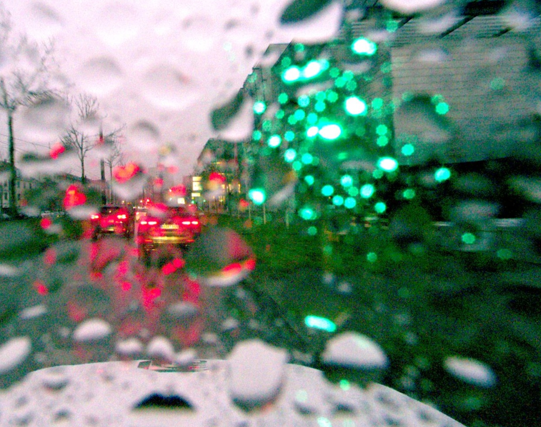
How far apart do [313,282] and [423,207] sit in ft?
63.5

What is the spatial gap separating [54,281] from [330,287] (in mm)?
5316

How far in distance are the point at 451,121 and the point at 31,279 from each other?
37.2 metres

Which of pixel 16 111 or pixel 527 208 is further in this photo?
pixel 527 208

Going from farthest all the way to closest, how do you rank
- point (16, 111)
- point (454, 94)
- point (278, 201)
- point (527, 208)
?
point (278, 201)
point (454, 94)
point (527, 208)
point (16, 111)

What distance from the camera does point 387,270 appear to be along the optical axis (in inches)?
367

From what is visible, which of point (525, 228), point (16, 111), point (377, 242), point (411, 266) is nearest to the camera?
point (411, 266)

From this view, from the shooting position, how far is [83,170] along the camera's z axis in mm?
26747

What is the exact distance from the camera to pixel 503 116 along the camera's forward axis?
39892 millimetres

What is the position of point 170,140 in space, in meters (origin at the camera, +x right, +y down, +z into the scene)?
(-11.66, -8.31, 47.38)

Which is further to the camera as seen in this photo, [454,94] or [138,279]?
[454,94]

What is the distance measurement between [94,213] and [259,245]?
827 centimetres

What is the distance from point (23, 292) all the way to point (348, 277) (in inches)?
240

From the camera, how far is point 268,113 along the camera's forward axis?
2110 inches

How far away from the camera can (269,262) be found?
35.9 ft

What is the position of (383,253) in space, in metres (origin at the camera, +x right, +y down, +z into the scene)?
(2.68, 0.98, 11.82)

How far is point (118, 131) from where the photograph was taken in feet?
90.5

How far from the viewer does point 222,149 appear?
48.6 m

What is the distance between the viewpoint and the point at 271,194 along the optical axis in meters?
63.3

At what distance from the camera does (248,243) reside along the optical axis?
50.0 ft

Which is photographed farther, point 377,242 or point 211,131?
point 211,131

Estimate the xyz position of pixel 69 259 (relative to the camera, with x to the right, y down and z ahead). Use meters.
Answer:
(-5.88, 1.34, 11.43)

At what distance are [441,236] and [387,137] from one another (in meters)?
29.5
